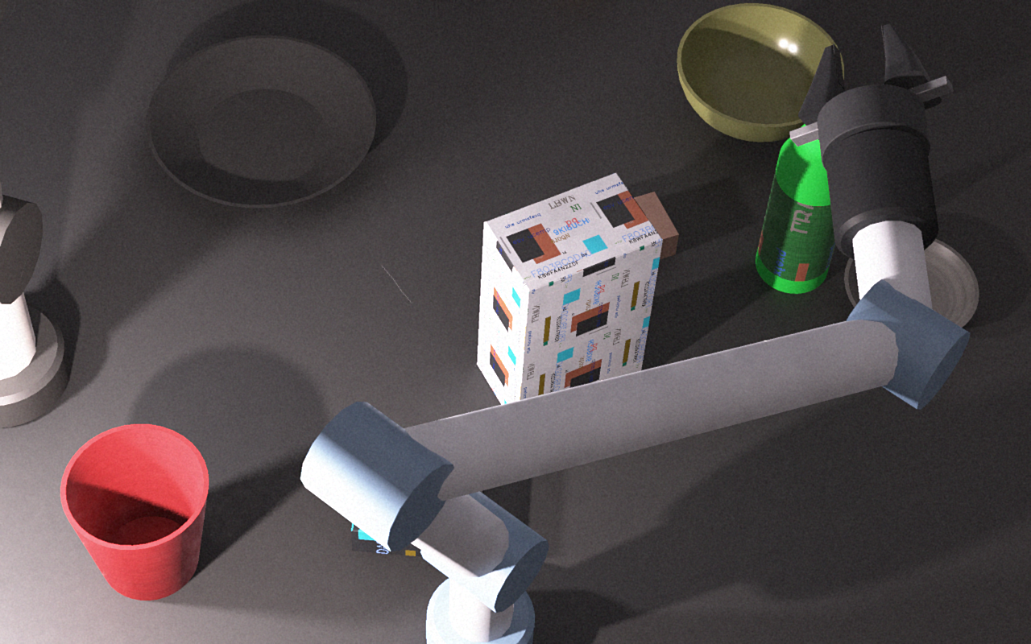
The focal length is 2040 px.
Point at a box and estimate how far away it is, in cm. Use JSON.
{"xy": [566, 291], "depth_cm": 129.5}
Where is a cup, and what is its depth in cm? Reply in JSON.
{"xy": [138, 507], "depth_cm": 134.2}
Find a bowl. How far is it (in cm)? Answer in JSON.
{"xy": [751, 68], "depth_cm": 160.5}
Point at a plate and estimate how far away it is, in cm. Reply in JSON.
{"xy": [261, 121], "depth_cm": 155.5}
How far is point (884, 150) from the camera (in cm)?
117.9
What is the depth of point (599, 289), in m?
1.31
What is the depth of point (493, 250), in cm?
131.0
